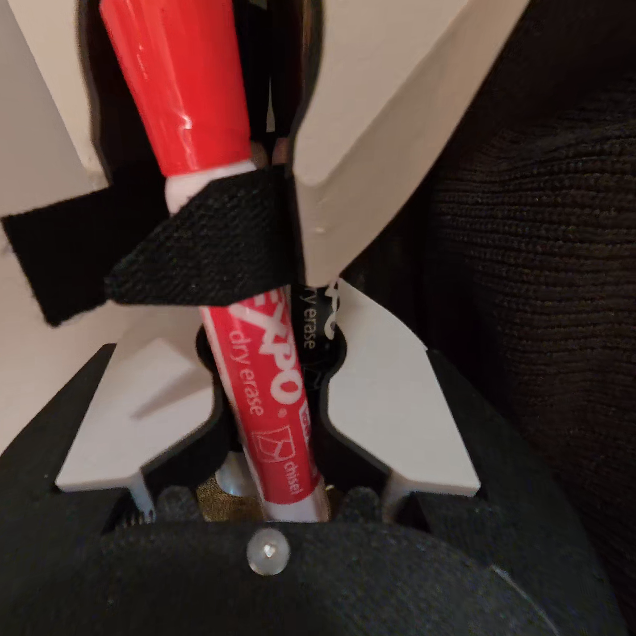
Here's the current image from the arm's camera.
In this photo, does the black strap at (x=207, y=248) lie less than 7 cm from the point the shot was taken from?
A. Yes
B. No
Answer: A. Yes
In this photo, does the red marker at (x=170, y=63) lie less than 3 cm from the point the shot was taken from?
A. No
B. Yes
Answer: A. No
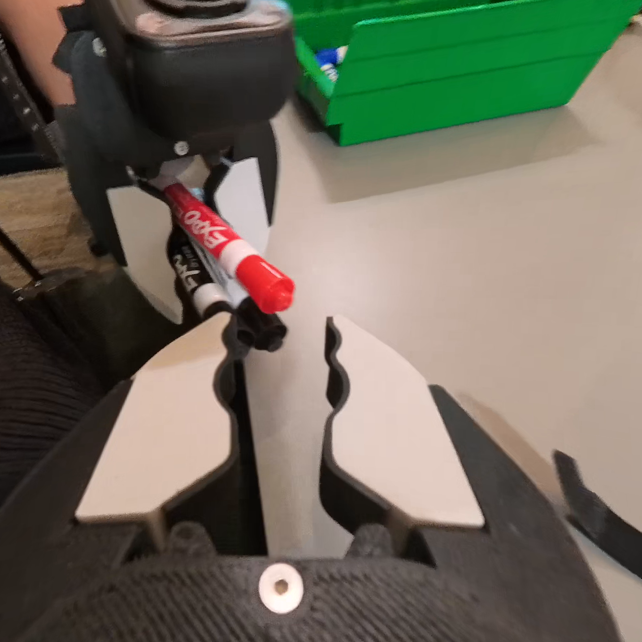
In this photo, does point (x=483, y=100) lie less than 20 cm from the point the shot was taken from?
A. Yes
B. No
Answer: B. No
In this photo, does point (x=503, y=57) lie less than 80 cm from the point the shot was taken from?
A. Yes
B. No
Answer: A. Yes
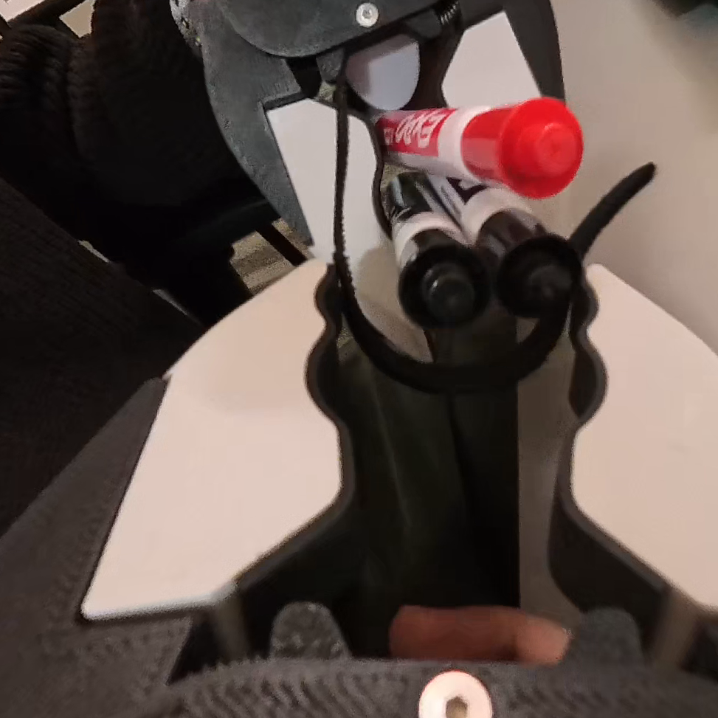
In this photo, does the red marker at (x=486, y=141) lie less than 6 cm from the point the shot was taken from?
A. Yes
B. No
Answer: B. No
In this photo, does point (x=544, y=497) lie less than 8 cm from the point the shot was taken from?
A. No
B. Yes
Answer: A. No
